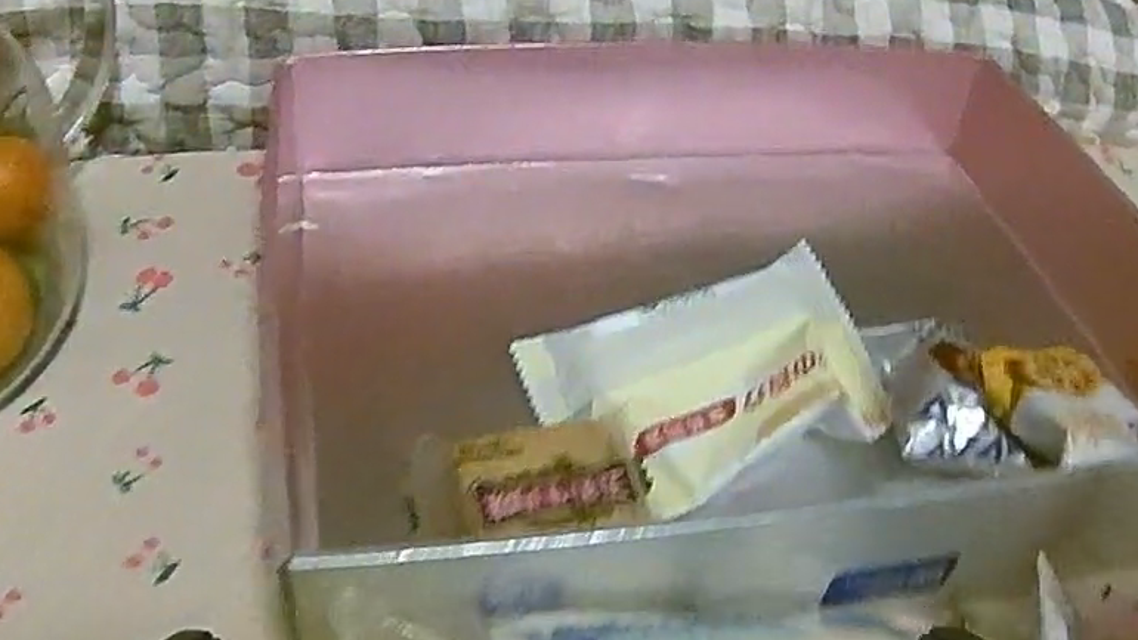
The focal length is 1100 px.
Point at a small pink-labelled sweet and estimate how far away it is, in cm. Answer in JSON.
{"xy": [552, 491], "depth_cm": 23.2}
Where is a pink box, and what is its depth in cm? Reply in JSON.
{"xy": [622, 107], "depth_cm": 36.0}
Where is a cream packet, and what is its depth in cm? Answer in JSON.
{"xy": [711, 387], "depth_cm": 27.0}
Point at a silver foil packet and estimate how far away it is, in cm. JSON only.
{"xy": [962, 416], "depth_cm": 26.6}
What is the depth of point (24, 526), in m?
0.240
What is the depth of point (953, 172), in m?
0.389
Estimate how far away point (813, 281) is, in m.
0.288
